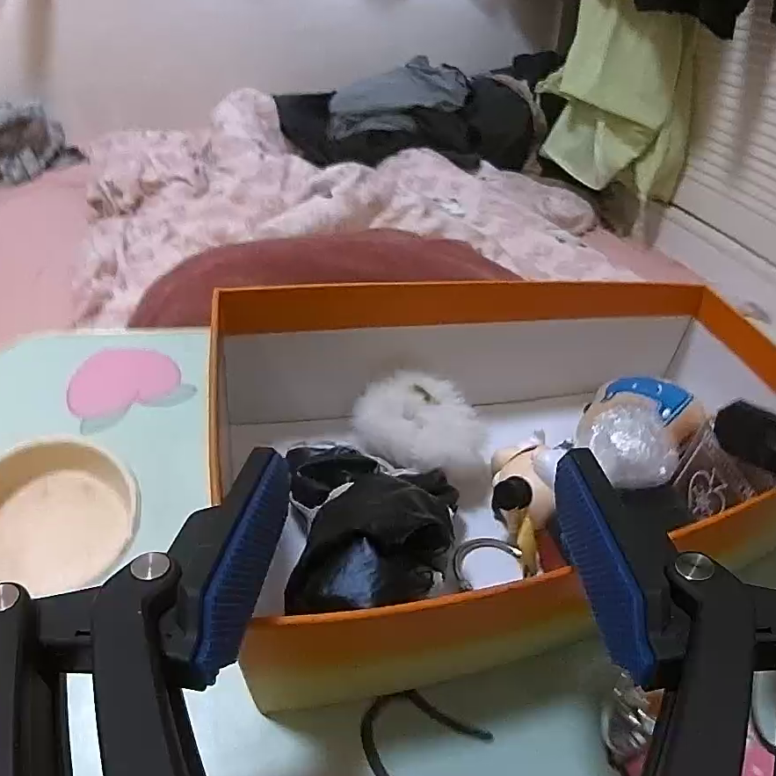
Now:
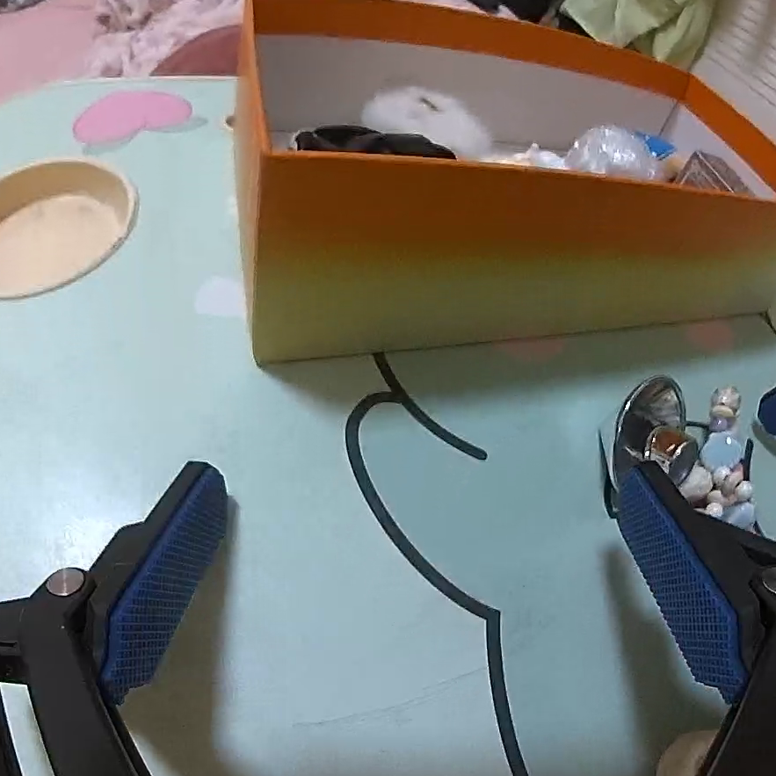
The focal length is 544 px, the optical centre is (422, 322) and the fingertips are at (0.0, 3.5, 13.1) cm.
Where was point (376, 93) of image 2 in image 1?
[368, 386]
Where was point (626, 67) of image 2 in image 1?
[630, 299]
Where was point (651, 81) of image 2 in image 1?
[660, 306]
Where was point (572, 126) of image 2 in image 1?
[577, 370]
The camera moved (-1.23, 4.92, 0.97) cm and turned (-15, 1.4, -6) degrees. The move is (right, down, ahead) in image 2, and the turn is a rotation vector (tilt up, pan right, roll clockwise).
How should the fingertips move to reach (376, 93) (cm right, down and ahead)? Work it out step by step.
In image 1: (368, 386)
Lens distortion: too large to triangulate
Estimated depth ≈ 22.8 cm
Right of the camera ≈ -2.1 cm
Down from the camera ≈ -10.3 cm
From the fingertips = (right, down, depth) - fingertips = (-2.1, -10.3, 22.8) - (0.0, 3.5, 13.1) = (-2.1, -13.8, 9.7) cm
Is that point where the fingertips would close? no
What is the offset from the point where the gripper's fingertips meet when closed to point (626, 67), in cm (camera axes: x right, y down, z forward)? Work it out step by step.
In image 1: (630, 299)
Lens distortion: too large to triangulate
Estimated depth ≈ 25.0 cm
Right of the camera ≈ 10.7 cm
Down from the camera ≈ -13.5 cm
From the fingertips = (right, down, depth) - fingertips = (10.7, -13.5, 25.0) - (0.0, 3.5, 13.1) = (10.7, -17.0, 11.9) cm
Is that point where the fingertips would close? no
